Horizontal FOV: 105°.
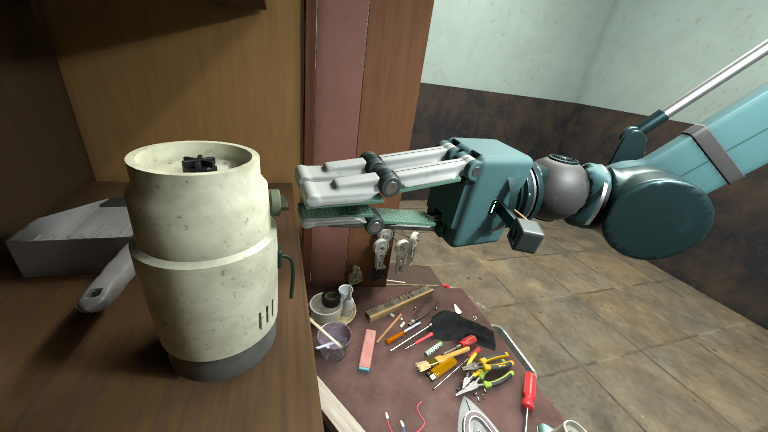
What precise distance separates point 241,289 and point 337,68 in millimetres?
515

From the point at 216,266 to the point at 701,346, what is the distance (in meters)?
2.32

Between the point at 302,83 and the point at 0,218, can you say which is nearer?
the point at 0,218

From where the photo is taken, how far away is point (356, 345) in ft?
2.26

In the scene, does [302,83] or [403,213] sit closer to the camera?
[403,213]

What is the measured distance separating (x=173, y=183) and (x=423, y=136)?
2451mm

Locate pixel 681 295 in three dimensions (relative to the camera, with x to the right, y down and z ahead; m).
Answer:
(1.949, 0.521, 1.950)

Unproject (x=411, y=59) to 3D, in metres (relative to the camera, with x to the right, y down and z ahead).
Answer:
(0.056, -0.321, 0.611)

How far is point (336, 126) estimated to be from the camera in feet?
2.14

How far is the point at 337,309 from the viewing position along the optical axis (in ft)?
2.40

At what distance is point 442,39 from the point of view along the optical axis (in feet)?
7.18

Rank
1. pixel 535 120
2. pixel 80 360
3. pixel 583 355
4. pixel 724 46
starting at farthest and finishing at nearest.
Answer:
pixel 535 120 > pixel 724 46 > pixel 583 355 > pixel 80 360

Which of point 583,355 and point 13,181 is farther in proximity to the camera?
point 583,355

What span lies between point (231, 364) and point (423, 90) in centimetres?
237.9

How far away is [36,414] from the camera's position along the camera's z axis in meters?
0.22

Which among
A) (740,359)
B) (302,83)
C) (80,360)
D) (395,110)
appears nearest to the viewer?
(80,360)

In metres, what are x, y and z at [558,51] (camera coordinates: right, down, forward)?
(1.476, -1.391, 2.517)

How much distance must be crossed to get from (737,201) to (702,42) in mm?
1073

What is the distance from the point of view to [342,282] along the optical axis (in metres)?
0.86

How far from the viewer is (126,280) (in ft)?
0.93

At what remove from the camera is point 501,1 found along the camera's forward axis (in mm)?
2188

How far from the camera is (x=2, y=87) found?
0.38 m

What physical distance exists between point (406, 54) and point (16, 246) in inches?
25.02
